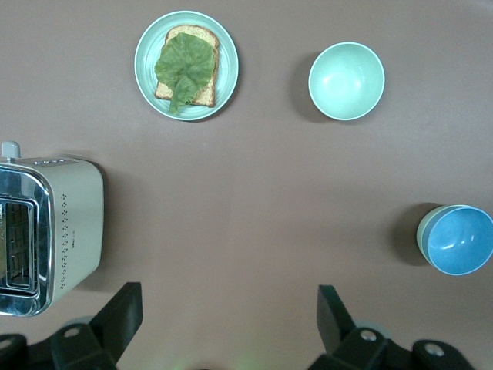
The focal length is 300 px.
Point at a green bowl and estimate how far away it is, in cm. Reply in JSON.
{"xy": [347, 80], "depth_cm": 56.7}
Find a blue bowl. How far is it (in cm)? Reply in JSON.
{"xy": [454, 237], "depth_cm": 60.0}
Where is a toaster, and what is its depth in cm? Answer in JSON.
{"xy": [51, 198], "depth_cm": 45.7}
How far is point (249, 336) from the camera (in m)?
0.672
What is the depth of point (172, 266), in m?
0.652
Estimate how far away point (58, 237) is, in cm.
47.7
